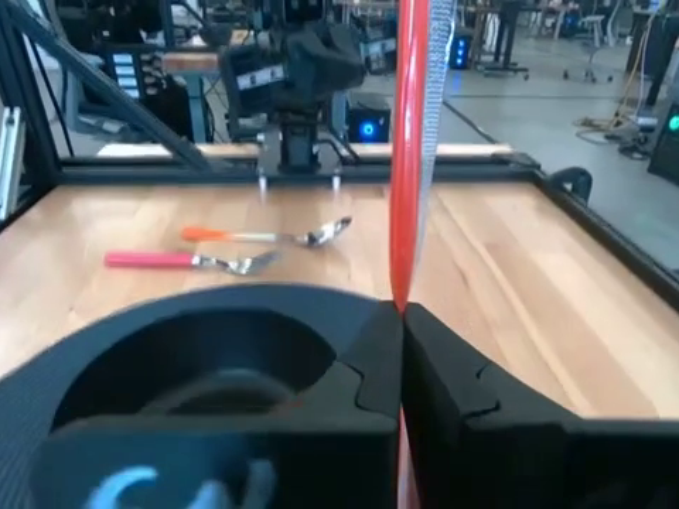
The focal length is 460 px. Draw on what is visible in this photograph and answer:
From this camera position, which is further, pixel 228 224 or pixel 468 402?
pixel 228 224

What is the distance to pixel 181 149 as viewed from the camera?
669 millimetres

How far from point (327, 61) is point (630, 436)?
0.424 meters

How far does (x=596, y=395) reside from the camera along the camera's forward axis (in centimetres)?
34.5

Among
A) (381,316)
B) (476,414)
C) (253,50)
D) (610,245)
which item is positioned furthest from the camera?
(610,245)

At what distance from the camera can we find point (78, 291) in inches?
17.48

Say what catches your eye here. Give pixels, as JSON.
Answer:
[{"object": "red shaft", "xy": [410, 142]}]

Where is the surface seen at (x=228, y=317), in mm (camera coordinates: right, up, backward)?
(-79, -45, -330)

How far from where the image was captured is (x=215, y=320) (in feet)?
1.074

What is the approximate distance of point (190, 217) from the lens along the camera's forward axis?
59.3cm

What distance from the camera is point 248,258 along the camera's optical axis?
20.15 inches

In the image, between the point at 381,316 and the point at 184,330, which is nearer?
the point at 381,316

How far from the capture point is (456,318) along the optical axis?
42.6 centimetres

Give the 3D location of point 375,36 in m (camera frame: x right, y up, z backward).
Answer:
(0.038, 0.231, -0.481)

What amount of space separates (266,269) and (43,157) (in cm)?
37.5

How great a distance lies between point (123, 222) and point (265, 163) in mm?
213

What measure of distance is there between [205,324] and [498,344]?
242 mm

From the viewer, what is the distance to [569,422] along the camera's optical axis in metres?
0.035
